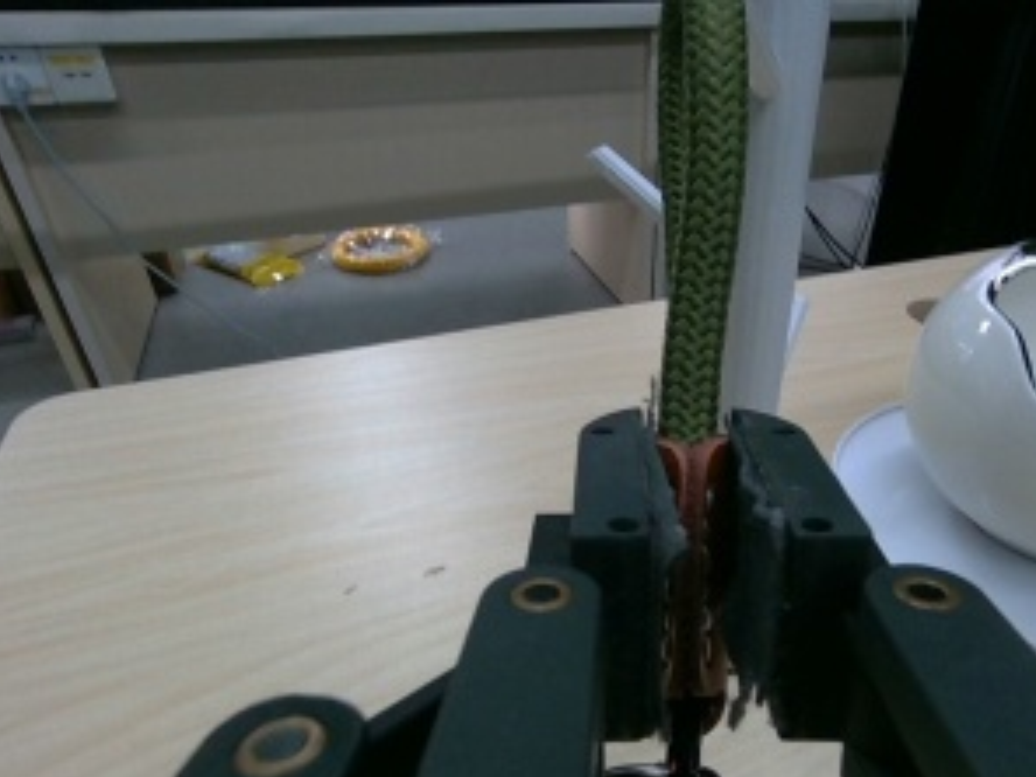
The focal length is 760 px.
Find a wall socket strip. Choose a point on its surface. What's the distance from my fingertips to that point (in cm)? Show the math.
Where the fingertips would meet: at (690, 471), depth ≈ 11.4 cm
Wall socket strip: at (61, 78), depth ≈ 117.4 cm
Ahead = object depth − fingertip depth = 117.4 − 11.4 = 106.0 cm
Right of the fingertips ≈ -89.0 cm
Down from the fingertips ≈ -54.1 cm
Straight-line distance = √(ahead² + right² + down²) = √(106.0² + (-89.0)² + (-54.1)²) = 148.6 cm
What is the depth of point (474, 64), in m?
1.400
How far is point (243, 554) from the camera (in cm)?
30.2
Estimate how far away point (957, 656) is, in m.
0.062
